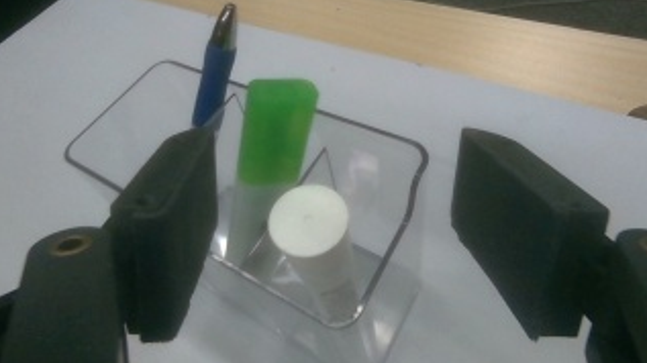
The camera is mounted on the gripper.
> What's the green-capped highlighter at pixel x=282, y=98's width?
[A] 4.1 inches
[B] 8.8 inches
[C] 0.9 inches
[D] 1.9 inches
C
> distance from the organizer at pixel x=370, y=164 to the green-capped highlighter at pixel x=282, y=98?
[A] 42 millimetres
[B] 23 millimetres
A
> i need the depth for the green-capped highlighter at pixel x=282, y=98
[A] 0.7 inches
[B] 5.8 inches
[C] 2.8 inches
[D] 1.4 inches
B
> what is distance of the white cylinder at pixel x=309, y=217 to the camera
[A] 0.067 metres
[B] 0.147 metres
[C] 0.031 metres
B
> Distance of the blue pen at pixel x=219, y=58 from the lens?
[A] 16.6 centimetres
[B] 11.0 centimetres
A
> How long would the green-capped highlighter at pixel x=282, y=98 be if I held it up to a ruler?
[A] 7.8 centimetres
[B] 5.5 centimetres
B
